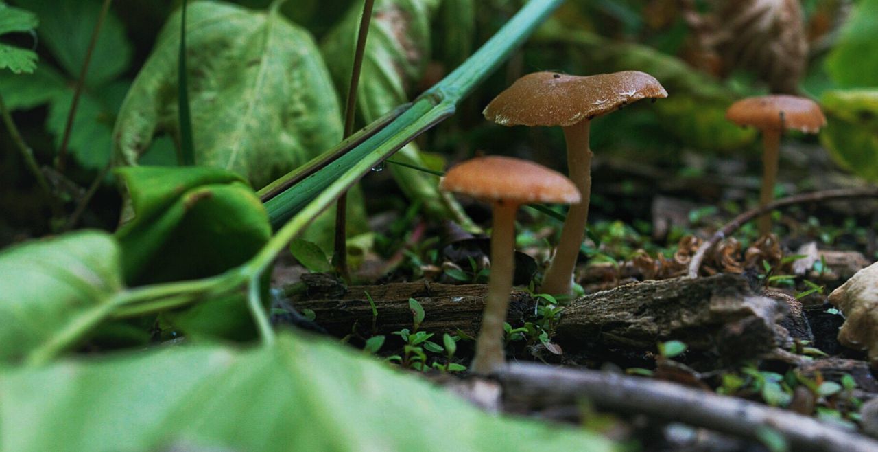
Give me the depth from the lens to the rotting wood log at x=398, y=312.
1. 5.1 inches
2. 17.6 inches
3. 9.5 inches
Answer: 3
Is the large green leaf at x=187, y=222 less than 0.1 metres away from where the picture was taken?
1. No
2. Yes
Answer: 1
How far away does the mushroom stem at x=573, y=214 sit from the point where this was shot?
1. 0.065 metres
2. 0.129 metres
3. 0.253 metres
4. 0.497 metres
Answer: 3
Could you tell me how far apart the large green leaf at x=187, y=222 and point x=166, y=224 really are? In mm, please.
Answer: 5 millimetres
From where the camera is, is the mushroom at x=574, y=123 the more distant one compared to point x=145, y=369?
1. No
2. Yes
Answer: 2
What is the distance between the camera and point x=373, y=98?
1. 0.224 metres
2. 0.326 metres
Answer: 2
